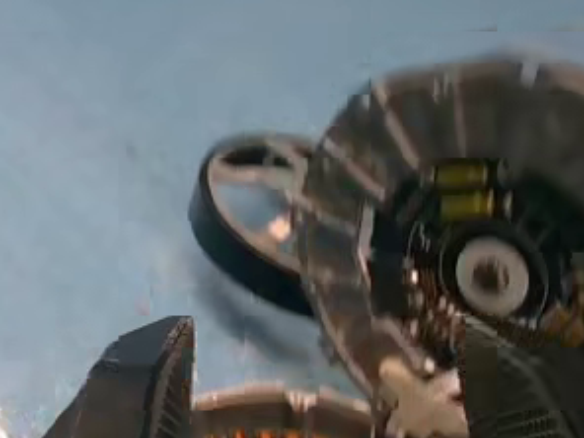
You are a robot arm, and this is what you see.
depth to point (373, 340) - 7.4 in.
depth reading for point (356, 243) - 7.2 in.
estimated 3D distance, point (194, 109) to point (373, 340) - 7.5 in.
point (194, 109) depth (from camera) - 13.7 in.
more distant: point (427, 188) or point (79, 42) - Point (79, 42).
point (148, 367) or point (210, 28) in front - Point (148, 367).
